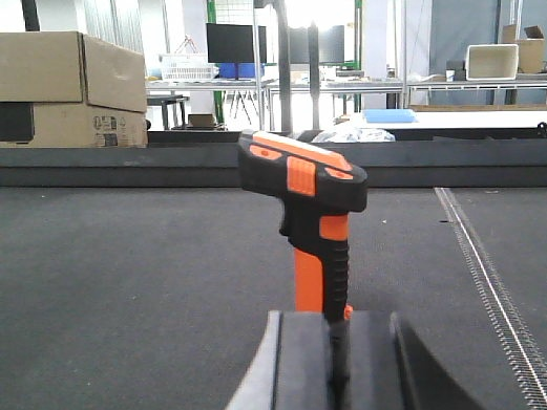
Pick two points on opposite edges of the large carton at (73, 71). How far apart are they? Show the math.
Physical size: about 21.5 cm
Opposite edges: (73, 31), (73, 146)
Size in pixels = 146 - 31 = 115 px
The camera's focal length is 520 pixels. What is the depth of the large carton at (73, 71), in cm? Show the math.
Depth = focal length * physical size / size in pixels = 520 * 21.5 / 115 = 97.2 cm
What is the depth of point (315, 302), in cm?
41.8
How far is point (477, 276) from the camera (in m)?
0.582
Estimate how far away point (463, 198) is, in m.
0.886
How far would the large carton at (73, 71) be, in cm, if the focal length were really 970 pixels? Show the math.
Depth = focal length * physical size / size in pixels = 970 * 21.5 / 115 = 181.3 cm
